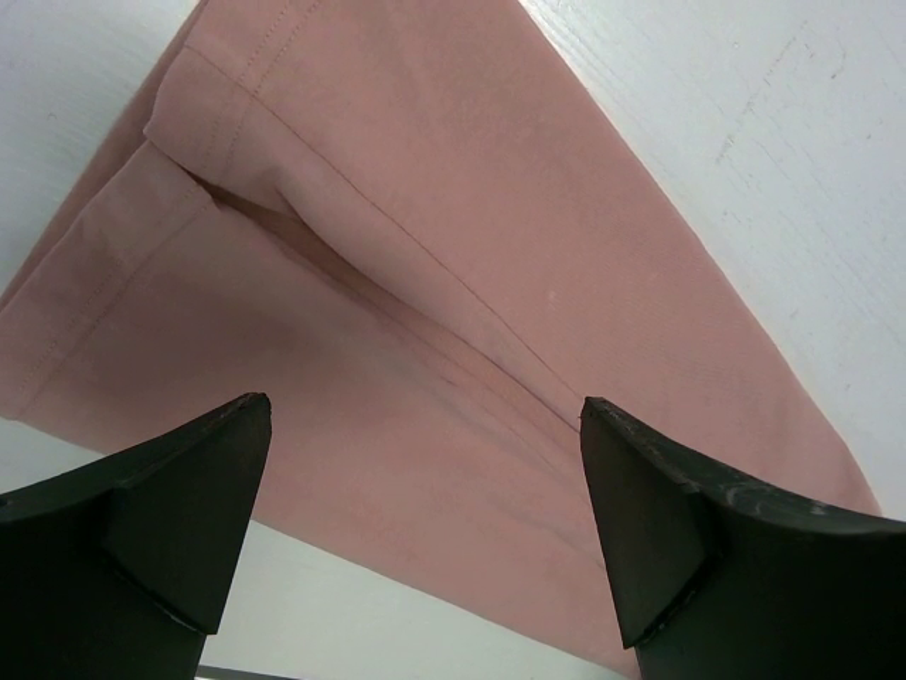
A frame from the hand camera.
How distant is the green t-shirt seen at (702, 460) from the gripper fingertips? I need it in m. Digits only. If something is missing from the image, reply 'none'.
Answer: none
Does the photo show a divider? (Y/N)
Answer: N
